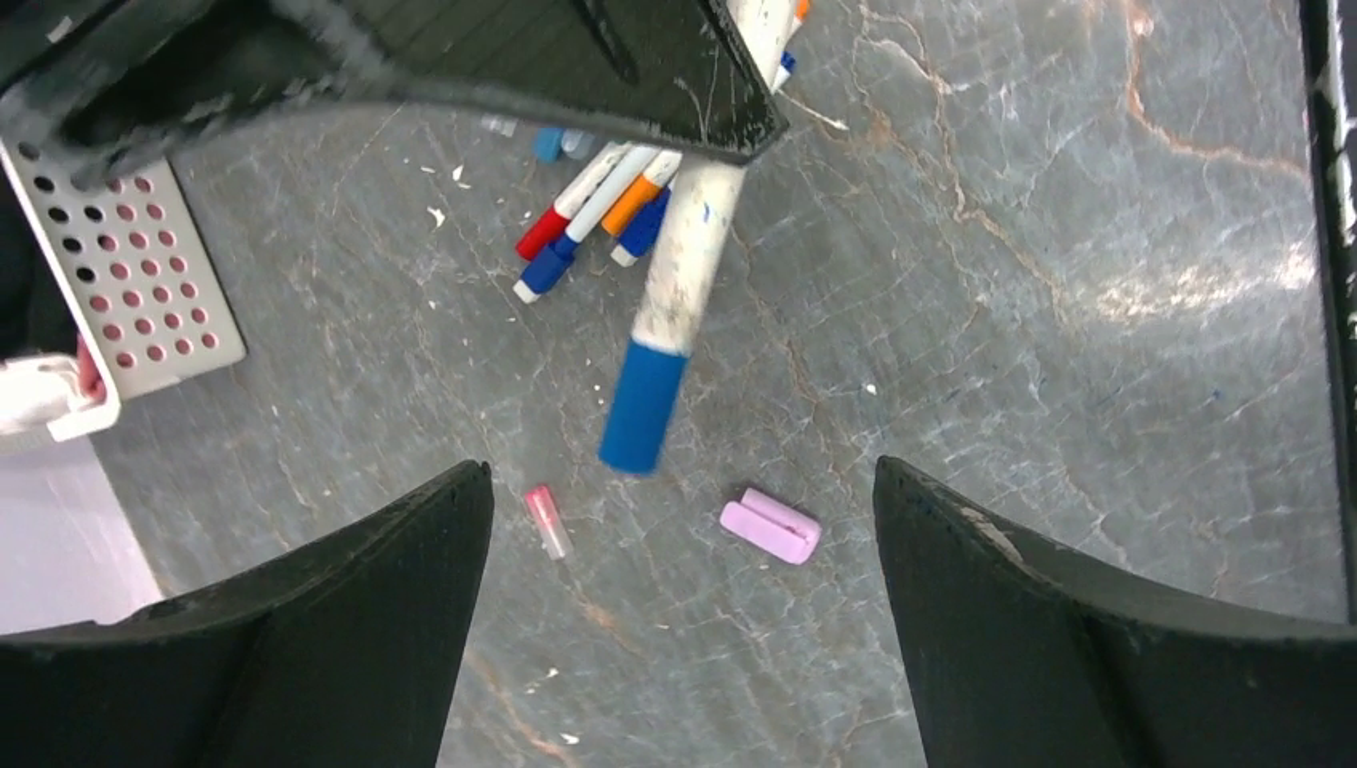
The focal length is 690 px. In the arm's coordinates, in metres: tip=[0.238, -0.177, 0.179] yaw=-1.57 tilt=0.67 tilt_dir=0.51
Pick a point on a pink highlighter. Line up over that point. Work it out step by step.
Pink highlighter: pixel (760, 519)
Where the gripper would land: (824, 316)
Offset right in the image ≈ -0.021 m
Offset up in the image ≈ -0.092 m
Image right, in the arm's axes = (cos(yaw), sin(yaw)) = (cos(-1.57), sin(-1.57)) = (0.001, -1.000)
Image up, in the arm's axes = (-sin(yaw), cos(yaw)) = (1.000, 0.001)
Move = offset right × image right + offset up × image up = -0.021 × (0.001, -1.000) + (-0.092) × (1.000, 0.001) = (-0.092, 0.021) m
Goal = tip + move = (0.238, -0.177) + (-0.092, 0.021) = (0.146, -0.156) m
Distance to move = √((-0.092)² + 0.021²) = 0.094 m
Lined up before moving (within 0.02 m)? 0.094 ≥ 0.02, so no
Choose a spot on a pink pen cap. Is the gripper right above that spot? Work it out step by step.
Pink pen cap: pixel (540, 500)
Where the gripper would land: (824, 316)
Offset right in the image ≈ -0.144 m
Offset up in the image ≈ -0.107 m
Image right, in the arm's axes = (cos(yaw), sin(yaw)) = (cos(-1.57), sin(-1.57)) = (0.001, -1.000)
Image up, in the arm's axes = (-sin(yaw), cos(yaw)) = (1.000, 0.001)
Move = offset right × image right + offset up × image up = -0.144 × (0.001, -1.000) + (-0.107) × (1.000, 0.001) = (-0.107, 0.144) m
Goal = tip + move = (0.238, -0.177) + (-0.107, 0.144) = (0.131, -0.033) m
Distance to move = √((-0.107)² + 0.144²) = 0.179 m
Lined up (within 0.02 m)? 0.179 ≥ 0.02, so no
